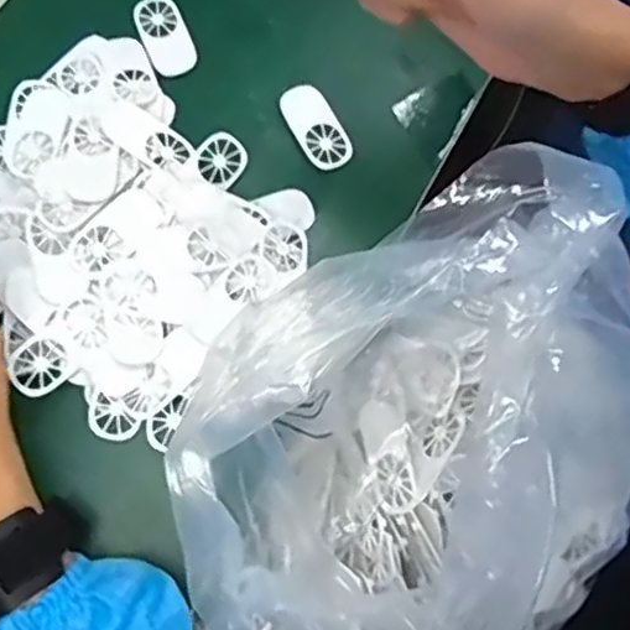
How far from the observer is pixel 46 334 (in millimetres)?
393

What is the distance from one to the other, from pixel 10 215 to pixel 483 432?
28.8 centimetres

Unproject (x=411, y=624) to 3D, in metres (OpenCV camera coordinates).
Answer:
(0.048, 0.156, 0.396)

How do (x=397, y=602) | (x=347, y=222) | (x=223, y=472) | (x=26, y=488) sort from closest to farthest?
(x=223, y=472), (x=26, y=488), (x=397, y=602), (x=347, y=222)

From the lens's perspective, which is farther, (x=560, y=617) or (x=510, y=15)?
(x=560, y=617)

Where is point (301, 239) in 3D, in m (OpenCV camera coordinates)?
(-0.008, -0.044, 0.432)

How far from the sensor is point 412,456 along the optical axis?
410mm

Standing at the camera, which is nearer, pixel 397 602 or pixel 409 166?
pixel 397 602

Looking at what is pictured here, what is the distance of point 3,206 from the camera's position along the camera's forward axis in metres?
0.414

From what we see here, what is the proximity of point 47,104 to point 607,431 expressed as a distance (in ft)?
1.209

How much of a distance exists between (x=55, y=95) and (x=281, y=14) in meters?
0.155

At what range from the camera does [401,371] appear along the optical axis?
1.359 feet

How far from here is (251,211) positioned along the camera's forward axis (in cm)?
43.2

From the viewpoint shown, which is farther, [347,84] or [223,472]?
[347,84]

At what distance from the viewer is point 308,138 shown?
452 millimetres

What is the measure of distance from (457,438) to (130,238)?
210 mm

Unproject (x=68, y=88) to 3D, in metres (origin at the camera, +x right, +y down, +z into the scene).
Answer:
(-0.151, -0.139, 0.440)

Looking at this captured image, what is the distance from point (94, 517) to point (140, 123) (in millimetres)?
226

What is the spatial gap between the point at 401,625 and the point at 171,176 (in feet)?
0.889

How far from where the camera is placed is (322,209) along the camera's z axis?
445 mm

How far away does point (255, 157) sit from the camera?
17.53 inches

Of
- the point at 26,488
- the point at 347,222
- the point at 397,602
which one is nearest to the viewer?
the point at 26,488

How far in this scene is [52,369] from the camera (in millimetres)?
392
